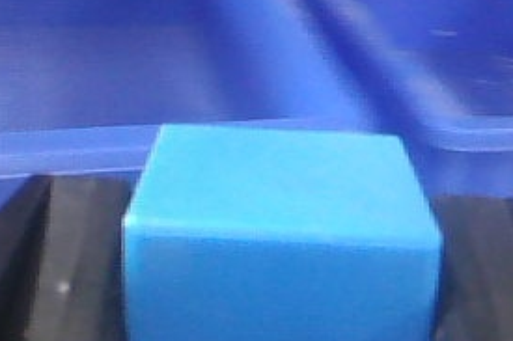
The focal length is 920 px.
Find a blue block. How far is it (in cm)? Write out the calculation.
Location: (284, 246)
Opposite edges: (127, 309), (429, 322)
Apparent span = √((429 − 127)² + (322 − 309)²) = 302 px
True span ≈ 3.3 cm
Depth = focal length × true span ÷ apparent span = 920 × 3.3 ÷ 302 = 10.1 cm
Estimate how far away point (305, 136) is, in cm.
12.5
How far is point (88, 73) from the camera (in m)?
0.874
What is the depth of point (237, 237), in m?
0.098
